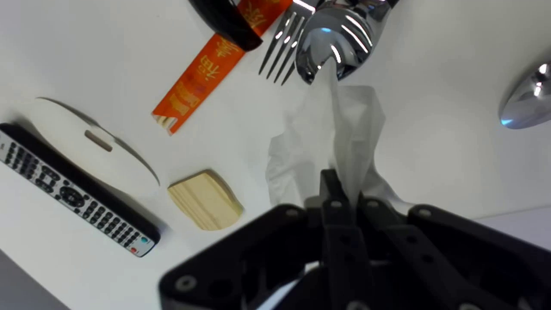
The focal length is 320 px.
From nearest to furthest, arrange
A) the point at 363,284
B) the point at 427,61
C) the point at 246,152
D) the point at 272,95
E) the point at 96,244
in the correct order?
the point at 363,284, the point at 427,61, the point at 272,95, the point at 246,152, the point at 96,244

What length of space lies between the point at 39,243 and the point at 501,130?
590mm

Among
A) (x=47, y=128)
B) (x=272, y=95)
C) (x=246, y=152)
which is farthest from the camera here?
(x=47, y=128)

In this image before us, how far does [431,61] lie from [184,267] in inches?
8.12

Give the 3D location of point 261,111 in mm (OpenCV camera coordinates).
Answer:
(-14, -38, 267)

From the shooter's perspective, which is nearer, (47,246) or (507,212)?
(507,212)

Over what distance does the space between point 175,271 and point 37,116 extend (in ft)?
1.095

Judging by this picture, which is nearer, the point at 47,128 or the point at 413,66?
the point at 413,66

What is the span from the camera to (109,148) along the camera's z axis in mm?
331

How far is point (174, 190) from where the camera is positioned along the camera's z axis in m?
0.339

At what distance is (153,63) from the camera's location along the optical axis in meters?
0.267

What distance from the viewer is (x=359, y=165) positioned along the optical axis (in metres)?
0.148

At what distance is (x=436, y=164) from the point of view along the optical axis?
256mm

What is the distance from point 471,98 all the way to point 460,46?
3.9 cm

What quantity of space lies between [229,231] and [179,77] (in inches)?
7.07

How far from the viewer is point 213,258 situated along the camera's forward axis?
0.095 metres

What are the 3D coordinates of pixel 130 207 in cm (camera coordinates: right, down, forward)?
(-17.4, 6.0, 37.1)

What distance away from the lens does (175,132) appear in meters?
0.300

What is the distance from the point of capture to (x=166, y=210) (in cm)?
36.4

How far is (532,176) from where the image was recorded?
24.3 centimetres

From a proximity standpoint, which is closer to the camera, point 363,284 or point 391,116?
point 363,284

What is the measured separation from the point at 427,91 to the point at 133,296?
49.9 cm

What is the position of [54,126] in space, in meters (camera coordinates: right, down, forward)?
(-0.234, -0.031, 0.330)
